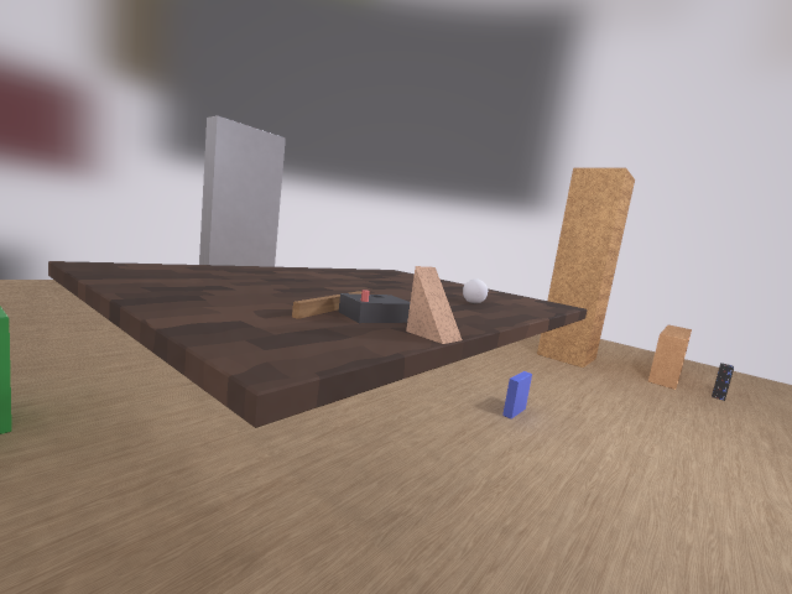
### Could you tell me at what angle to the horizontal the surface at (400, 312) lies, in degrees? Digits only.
90

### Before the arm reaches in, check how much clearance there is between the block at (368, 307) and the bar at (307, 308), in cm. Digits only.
0.9

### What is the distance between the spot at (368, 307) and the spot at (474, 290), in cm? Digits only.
38.2

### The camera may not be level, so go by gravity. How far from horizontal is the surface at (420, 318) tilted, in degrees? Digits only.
90

